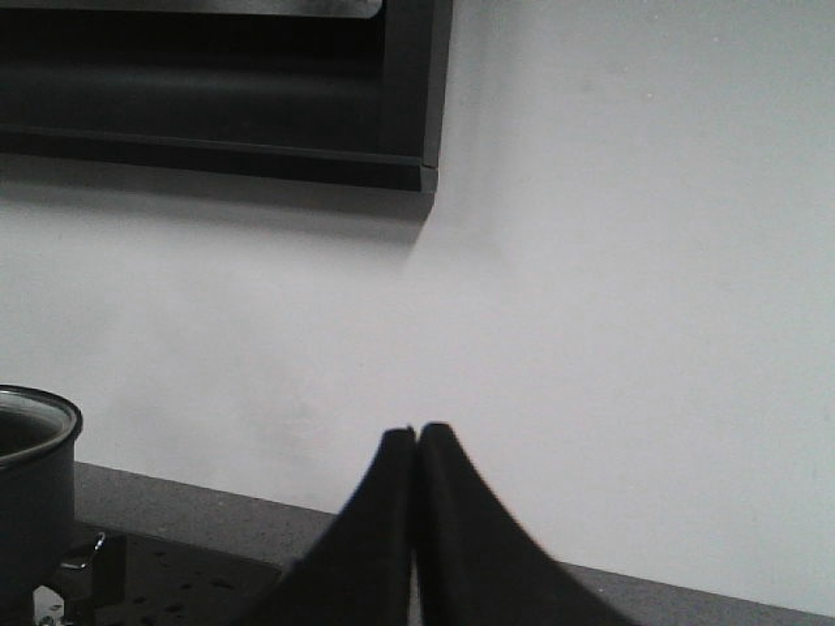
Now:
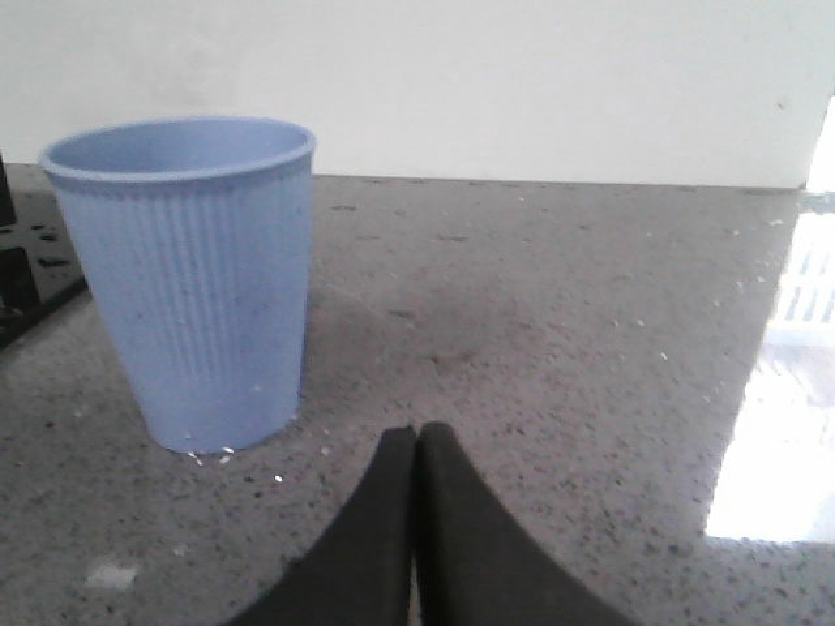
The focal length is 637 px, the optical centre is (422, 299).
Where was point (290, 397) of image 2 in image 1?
out of view
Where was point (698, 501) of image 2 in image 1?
out of view
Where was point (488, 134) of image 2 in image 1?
[558, 511]
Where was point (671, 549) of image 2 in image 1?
out of view
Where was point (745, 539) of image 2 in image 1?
out of view
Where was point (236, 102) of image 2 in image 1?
[330, 450]
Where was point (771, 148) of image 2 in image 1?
out of view
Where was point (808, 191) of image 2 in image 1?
out of view
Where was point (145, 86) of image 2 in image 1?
[253, 426]
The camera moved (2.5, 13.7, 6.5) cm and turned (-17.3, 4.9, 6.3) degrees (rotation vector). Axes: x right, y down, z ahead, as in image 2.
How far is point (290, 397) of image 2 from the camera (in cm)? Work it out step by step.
Same point in image 1: out of view, so can't triangulate
Depth: about 24.5 cm
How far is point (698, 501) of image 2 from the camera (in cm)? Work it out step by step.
Same point in image 1: out of view, so can't triangulate
Depth: about 21.0 cm
